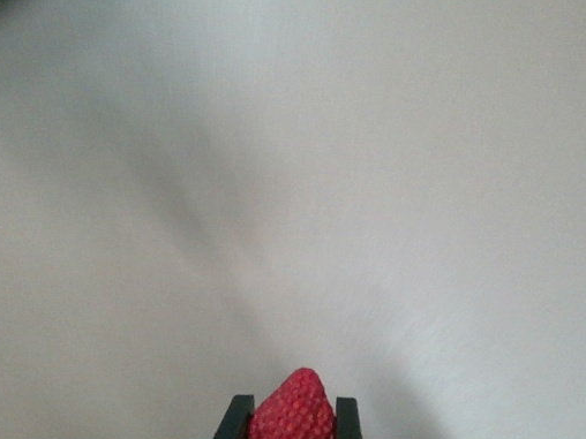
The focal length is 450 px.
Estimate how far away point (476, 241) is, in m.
0.275
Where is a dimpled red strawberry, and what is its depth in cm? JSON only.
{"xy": [293, 424], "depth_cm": 13.6}
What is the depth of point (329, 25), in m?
0.238
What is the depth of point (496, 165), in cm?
26.5
